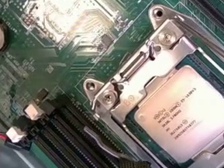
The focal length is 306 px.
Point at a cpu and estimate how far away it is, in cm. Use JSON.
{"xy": [187, 115], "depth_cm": 15.7}
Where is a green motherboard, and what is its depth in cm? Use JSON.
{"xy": [57, 5], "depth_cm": 17.5}
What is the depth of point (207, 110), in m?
0.153
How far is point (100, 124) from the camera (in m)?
0.180
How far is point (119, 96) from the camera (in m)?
0.167
